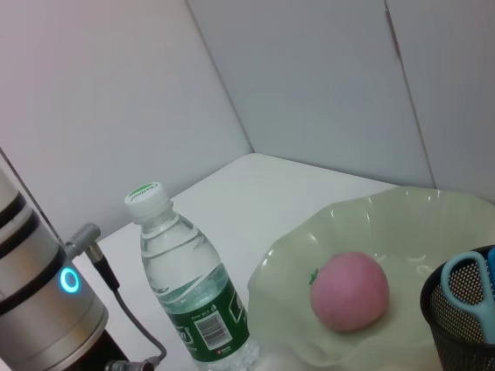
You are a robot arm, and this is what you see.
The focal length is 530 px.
**The peach at pixel (349, 291): how wide (mm)?**
66 millimetres.

**Work out how far the peach at pixel (349, 291) is from the camera's viewpoint. (Unit: mm)**
419 millimetres.

**From this vantage point, how far off is the fruit plate at pixel (461, 220) (mm)?**
461 millimetres.

